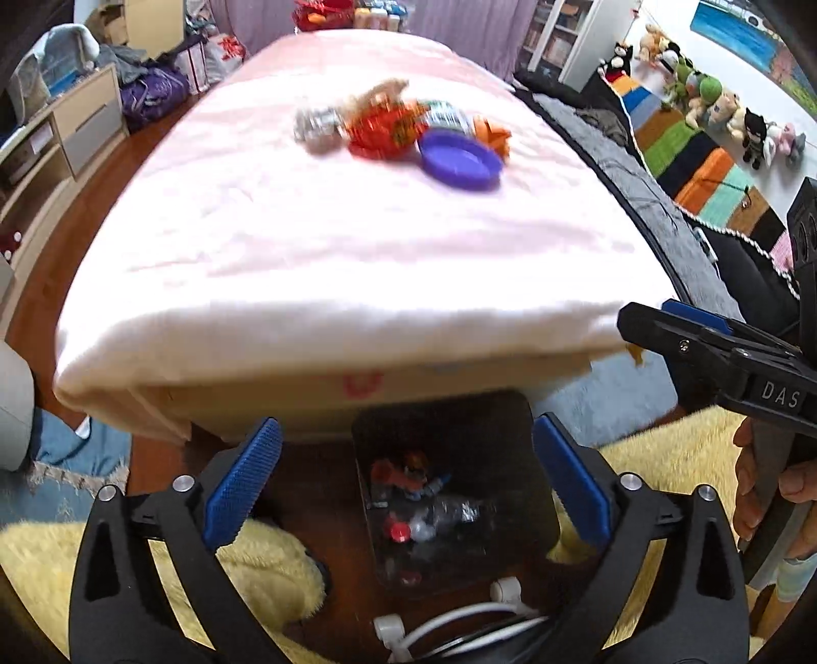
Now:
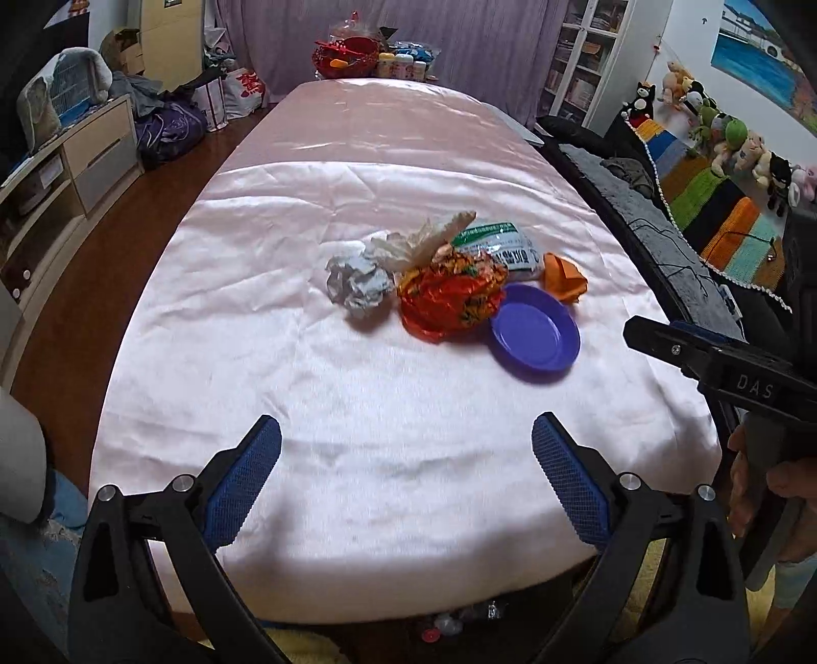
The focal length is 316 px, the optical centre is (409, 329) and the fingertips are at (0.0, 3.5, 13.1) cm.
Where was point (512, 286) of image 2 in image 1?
[444, 135]
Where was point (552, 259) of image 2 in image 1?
[481, 123]
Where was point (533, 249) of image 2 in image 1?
[464, 115]
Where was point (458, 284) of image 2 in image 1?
[390, 115]
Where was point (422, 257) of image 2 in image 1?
[364, 103]
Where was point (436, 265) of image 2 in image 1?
[374, 106]
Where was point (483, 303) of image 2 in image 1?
[409, 126]
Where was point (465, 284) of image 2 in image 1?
[395, 114]
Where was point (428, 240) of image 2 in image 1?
[369, 92]
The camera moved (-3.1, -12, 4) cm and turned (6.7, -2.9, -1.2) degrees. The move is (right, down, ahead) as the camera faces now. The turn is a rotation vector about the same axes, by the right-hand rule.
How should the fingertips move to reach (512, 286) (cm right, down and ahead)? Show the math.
Same point in image 1: (444, 135)
Lens distortion: too large to triangulate
Estimated depth ≈ 23.6 cm
Right of the camera ≈ 8.1 cm
Down from the camera ≈ -3.4 cm
Offset = (right, down, depth) - fingertips = (8.1, -3.4, 23.6) - (0.0, 3.5, 13.1) = (8.1, -6.9, 10.5) cm
Between the fingers? no
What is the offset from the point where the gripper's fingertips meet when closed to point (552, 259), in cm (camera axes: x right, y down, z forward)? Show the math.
Same point in image 1: (481, 123)
Lens distortion: too large to triangulate
Estimated depth ≈ 24.5 cm
Right of the camera ≈ 12.3 cm
Down from the camera ≈ -6.0 cm
Offset = (right, down, depth) - fingertips = (12.3, -6.0, 24.5) - (0.0, 3.5, 13.1) = (12.3, -9.5, 11.4) cm
Between the fingers? no
